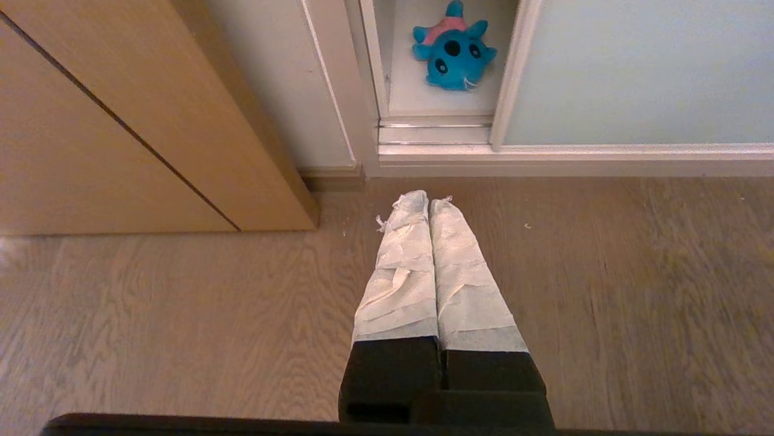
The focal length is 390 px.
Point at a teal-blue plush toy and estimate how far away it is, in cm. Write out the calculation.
Location: (450, 46)
Edges: (427, 69), (487, 26)
Span in the image = sqrt((487 - 427)^2 + (69 - 26)^2) = 74 px
Actual span: about 15.7 cm
Depth = focal length * actual span / span in the image = 390 * 15.7 / 74 = 82.7 cm
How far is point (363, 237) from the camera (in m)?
0.814
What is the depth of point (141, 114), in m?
0.470
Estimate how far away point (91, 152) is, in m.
0.545
